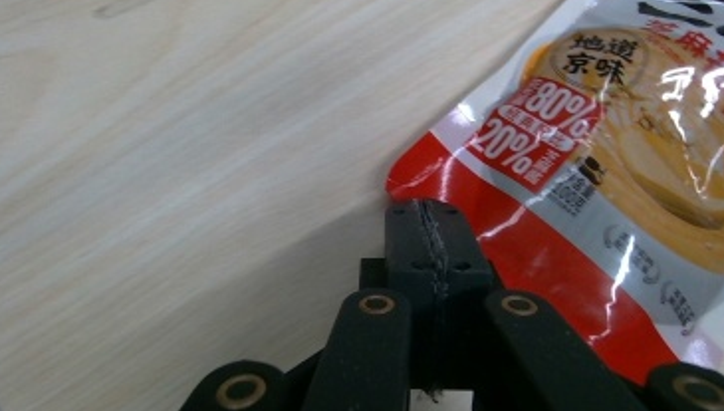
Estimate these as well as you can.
Query: Can you tell how far the orange sauce pouch near <645, 149> is from the camera?
Options: 54.0 cm | 12.2 cm | 5.8 cm | 25.7 cm
Result: 12.2 cm
Query: Would point <74, 34> be more than 20 cm from the camera in this shot?
Options: Yes | No
Result: No
Query: Could you estimate how far point <189, 354> is from the camera?
Options: 10.8 cm | 19.2 cm
Result: 10.8 cm
Query: distance from camera to point <413, 263>?
Options: 3.6 cm | 7.7 cm | 16.2 cm
Result: 7.7 cm
Query: How far does the camera sit from point <42, 372>?
Options: 23.2 cm | 2.3 cm | 5.0 cm | 10.7 cm
Result: 10.7 cm
Query: I want to know how far point <80, 134> is from the camera.
Options: 5.7 cm | 2.7 cm | 25.1 cm | 11.9 cm
Result: 11.9 cm
Query: Depth of point <318, 86> from the viewer?
Options: 12.4 cm | 21.9 cm
Result: 12.4 cm
Query: Next, the distance between the orange sauce pouch near <645, 149> and point <80, 134>.
Options: 15.9 cm | 67.5 cm | 7.8 cm | 32.8 cm
Result: 15.9 cm
